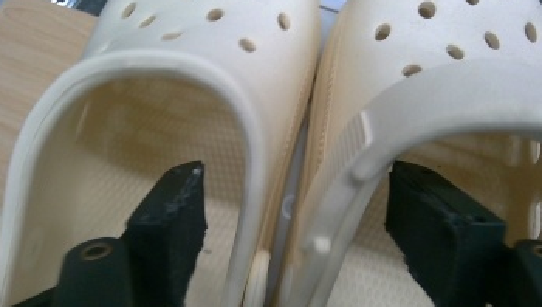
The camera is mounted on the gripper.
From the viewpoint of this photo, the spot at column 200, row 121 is 6.2 in away.
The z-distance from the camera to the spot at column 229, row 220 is 5.5 in.
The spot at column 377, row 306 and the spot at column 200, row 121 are 4.3 in apart.
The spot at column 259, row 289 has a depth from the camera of 4.0 in.
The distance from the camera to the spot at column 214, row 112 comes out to 6.3 in.
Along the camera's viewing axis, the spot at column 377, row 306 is 4.9 in out.
